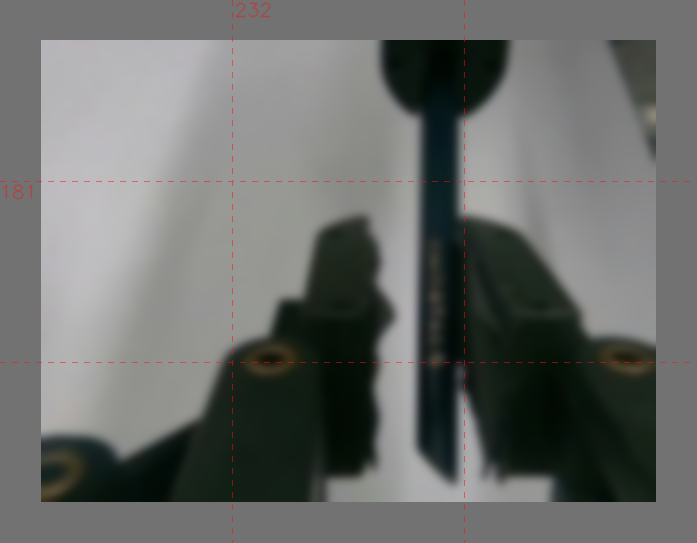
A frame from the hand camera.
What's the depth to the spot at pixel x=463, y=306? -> About 0.090 meters.
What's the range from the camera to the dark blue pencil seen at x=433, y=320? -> It's roughly 0.091 meters from the lens.
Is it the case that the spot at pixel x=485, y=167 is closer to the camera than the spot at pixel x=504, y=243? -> nope
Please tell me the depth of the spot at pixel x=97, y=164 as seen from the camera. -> The camera is 0.236 meters from the spot at pixel x=97, y=164.
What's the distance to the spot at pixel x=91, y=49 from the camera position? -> 0.296 meters, roughly.
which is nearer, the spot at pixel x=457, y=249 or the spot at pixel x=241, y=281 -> Should be the spot at pixel x=457, y=249.
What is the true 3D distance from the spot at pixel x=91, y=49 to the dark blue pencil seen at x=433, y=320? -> Around 0.273 meters, point to point.
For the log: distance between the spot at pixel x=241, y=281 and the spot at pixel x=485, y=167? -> Around 0.100 meters.
